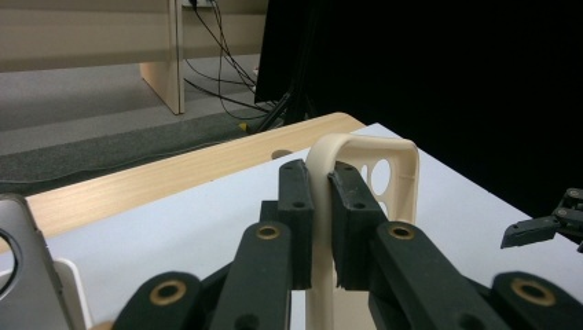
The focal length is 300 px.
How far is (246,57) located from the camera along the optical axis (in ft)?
6.805

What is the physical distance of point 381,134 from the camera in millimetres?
605

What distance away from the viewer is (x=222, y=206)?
0.387m

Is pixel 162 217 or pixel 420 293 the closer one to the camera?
pixel 420 293

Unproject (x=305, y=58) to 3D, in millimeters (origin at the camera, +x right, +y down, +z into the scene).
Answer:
(69, -506, 1411)

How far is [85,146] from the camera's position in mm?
1410

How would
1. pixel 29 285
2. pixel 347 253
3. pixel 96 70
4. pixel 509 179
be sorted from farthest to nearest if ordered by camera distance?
pixel 96 70
pixel 509 179
pixel 29 285
pixel 347 253

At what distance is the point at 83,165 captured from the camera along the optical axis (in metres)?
1.309

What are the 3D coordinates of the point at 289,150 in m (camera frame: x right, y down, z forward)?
(-0.004, -0.027, 0.547)

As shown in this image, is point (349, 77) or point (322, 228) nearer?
point (322, 228)

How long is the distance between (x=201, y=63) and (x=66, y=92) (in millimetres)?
880

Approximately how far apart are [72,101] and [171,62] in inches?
25.88

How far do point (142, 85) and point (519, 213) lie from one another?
2091 millimetres

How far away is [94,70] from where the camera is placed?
2014 millimetres

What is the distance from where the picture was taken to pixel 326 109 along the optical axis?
58.48 inches

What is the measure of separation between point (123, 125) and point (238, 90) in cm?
81.7

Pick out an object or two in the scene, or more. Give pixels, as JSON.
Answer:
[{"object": "case", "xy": [384, 165]}]

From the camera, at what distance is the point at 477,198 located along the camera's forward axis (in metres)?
0.494
